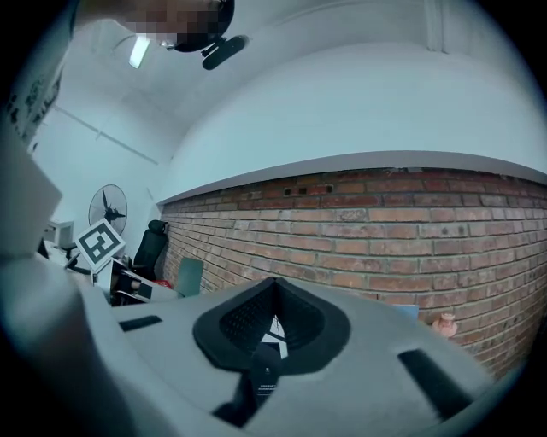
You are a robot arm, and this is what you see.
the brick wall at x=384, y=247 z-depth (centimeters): 34.7
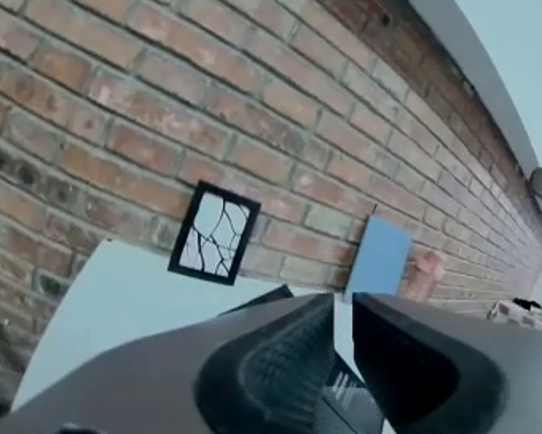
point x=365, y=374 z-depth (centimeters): 9.8
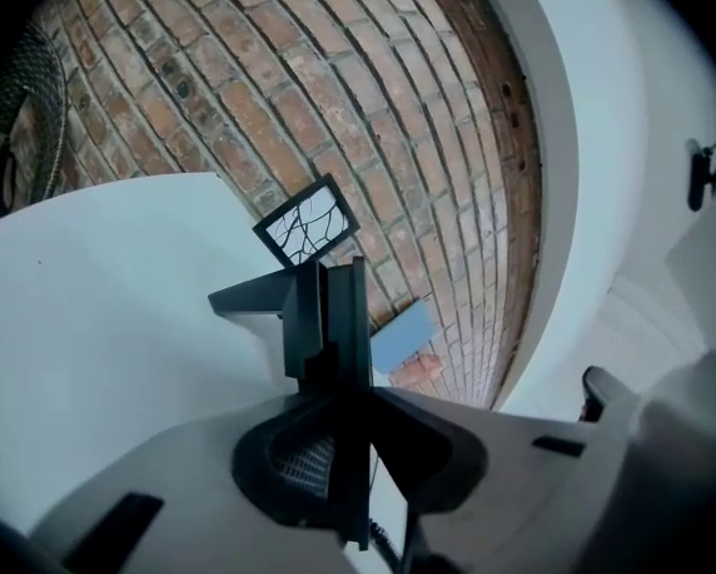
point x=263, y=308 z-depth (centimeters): 10.4
